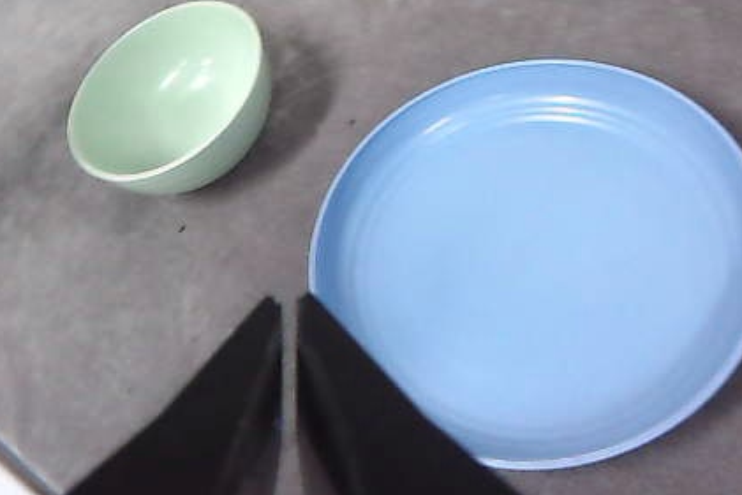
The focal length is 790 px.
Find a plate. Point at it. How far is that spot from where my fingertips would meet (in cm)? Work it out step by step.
Where the fingertips would meet: at (291, 322), depth: about 12.3 cm
Plate: at (543, 243), depth: about 37.1 cm
Ahead = object depth - fingertip depth = 37.1 - 12.3 = 24.8 cm
Right of the fingertips: about 11.9 cm
Down from the fingertips: about 2.3 cm
Distance = sqrt(ahead^2 + right^2 + down^2) = sqrt(24.8^2 + 11.9^2 + 2.3^2) = 27.6 cm
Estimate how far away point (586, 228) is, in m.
0.368
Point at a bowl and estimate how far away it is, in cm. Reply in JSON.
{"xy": [168, 111], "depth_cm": 54.3}
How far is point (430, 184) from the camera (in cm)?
41.1
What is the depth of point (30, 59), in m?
0.657
